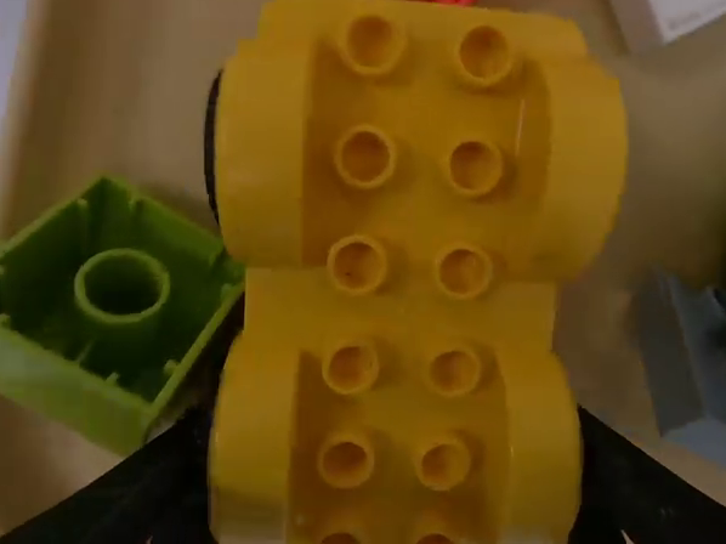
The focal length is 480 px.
* **finger alignment to the grey block @ (696, 373):** right: 53 millimeters; up: 20 millimeters
* **side shift to align with the yellow block @ (409, 222):** right: 3 millimeters
* **end effector lateral offset to the green block @ (60, 386):** left: 51 millimeters
* **the yellow block @ (409, 222) vertical displacement from fingertip boresight, wrist camera:** up: 47 millimeters
* **the green block @ (60, 386) up/down from approach axis (gripper frame):** up: 22 millimeters
